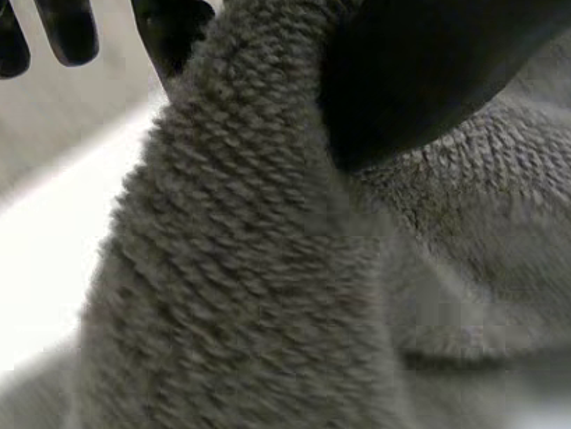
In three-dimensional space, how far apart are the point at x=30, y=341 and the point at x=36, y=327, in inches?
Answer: I get 0.5 in.
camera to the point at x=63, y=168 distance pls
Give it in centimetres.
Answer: Its depth is about 61.3 cm.
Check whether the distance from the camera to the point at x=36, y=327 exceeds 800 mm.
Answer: No.
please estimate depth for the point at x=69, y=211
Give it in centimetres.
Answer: 48.3 cm or so.
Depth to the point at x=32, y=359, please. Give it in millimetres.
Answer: 303 mm or so.
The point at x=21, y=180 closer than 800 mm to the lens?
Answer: Yes.
